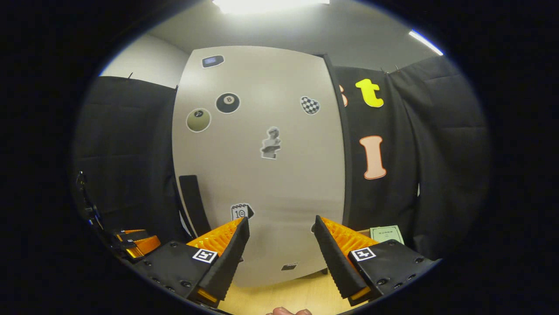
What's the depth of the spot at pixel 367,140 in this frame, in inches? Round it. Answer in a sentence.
From where the picture was taken, the spot at pixel 367,140 is about 26 in away.
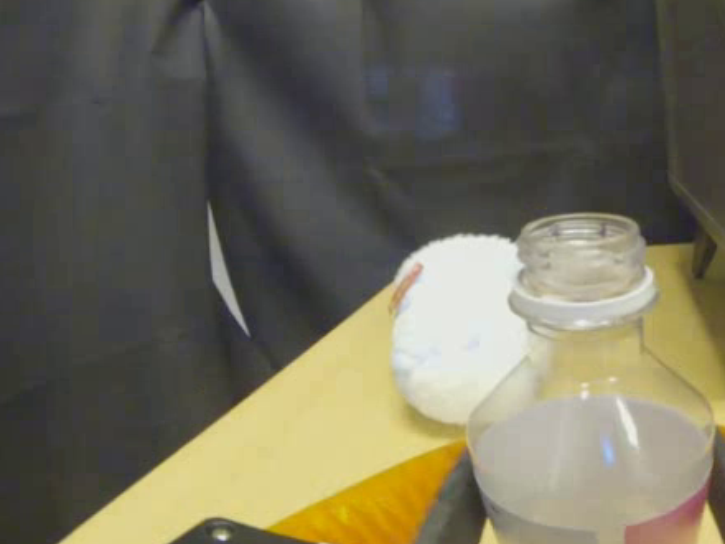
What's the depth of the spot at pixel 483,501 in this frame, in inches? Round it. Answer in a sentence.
From where the picture was taken, the spot at pixel 483,501 is about 5 in away.
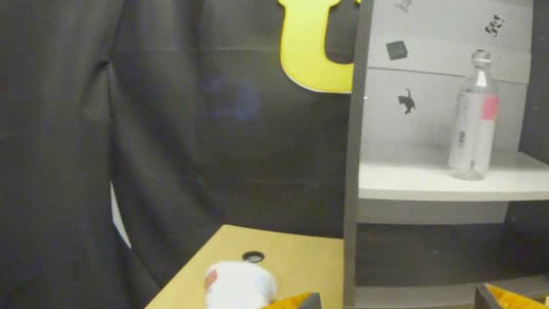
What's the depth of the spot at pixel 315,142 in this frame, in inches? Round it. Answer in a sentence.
From where the picture was taken, the spot at pixel 315,142 is about 33 in away.
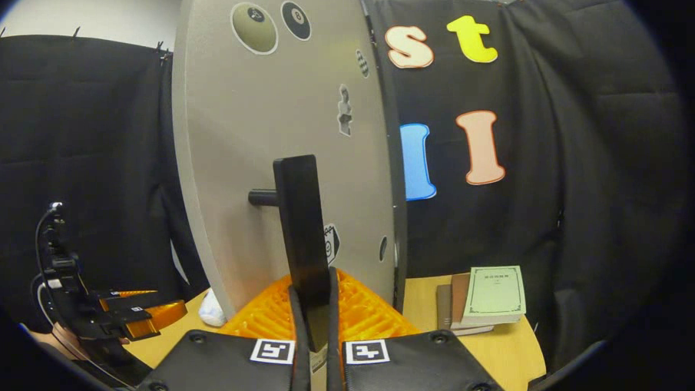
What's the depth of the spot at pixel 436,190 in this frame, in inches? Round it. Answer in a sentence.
From where the picture was taken, the spot at pixel 436,190 is about 35 in away.
